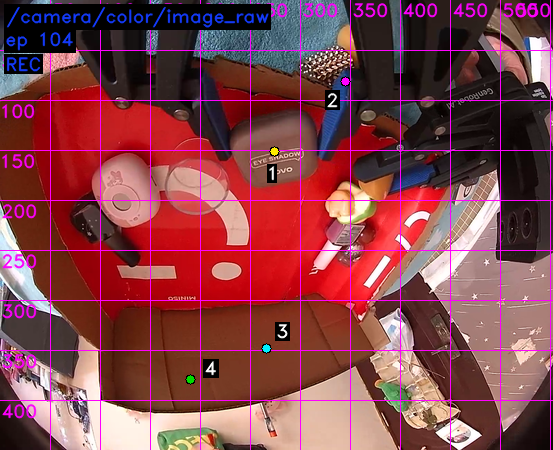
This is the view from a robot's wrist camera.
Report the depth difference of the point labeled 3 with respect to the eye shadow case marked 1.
About 0.113 m

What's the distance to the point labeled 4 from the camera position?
About 0.162 m

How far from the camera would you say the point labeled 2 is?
About 0.064 m

